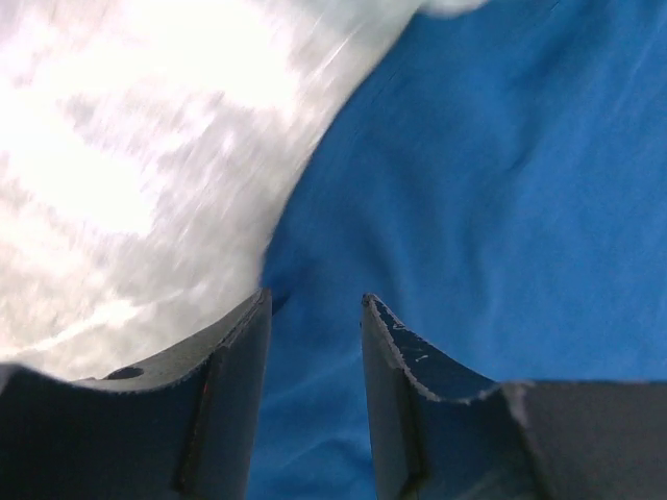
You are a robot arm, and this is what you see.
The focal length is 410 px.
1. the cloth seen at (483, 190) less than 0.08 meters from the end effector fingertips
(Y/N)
N
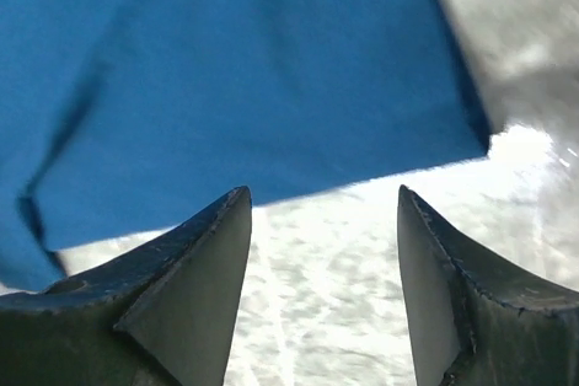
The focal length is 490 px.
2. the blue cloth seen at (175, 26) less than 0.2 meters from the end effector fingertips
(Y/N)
Y
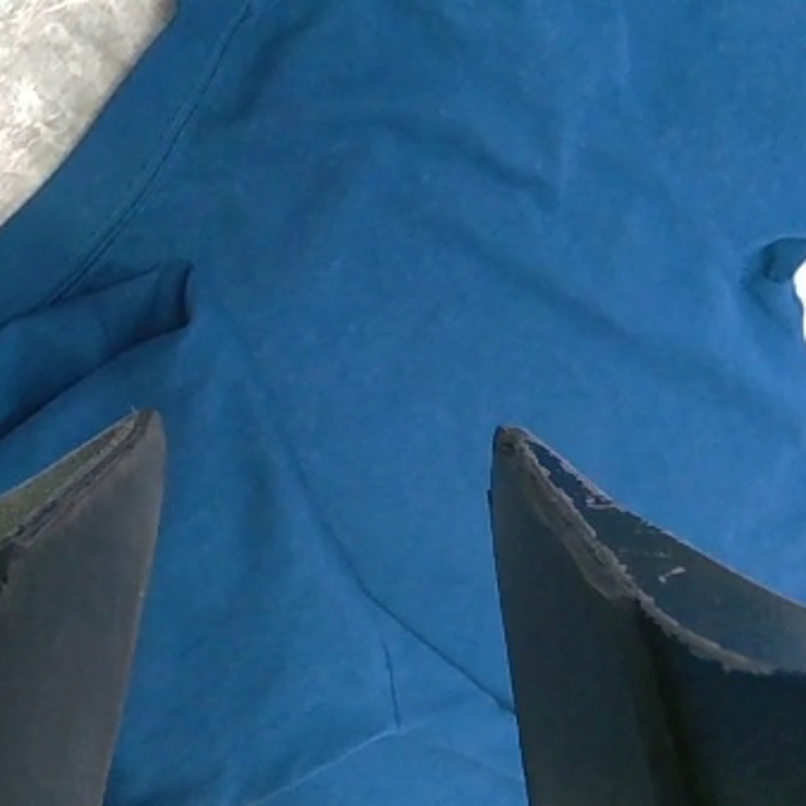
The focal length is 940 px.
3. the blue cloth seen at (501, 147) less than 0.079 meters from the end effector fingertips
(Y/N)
N
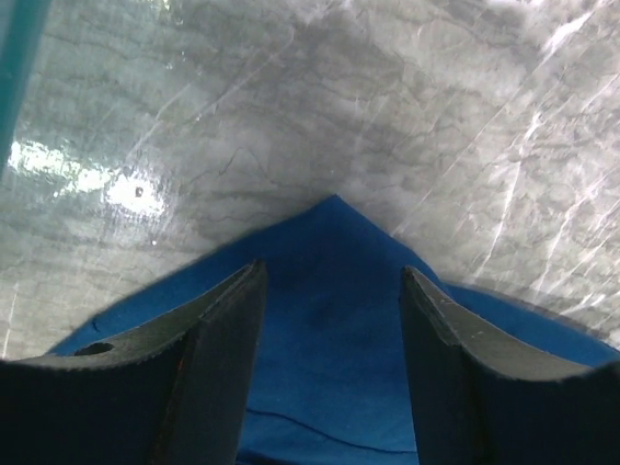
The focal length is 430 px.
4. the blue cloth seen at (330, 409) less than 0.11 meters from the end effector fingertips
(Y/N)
Y
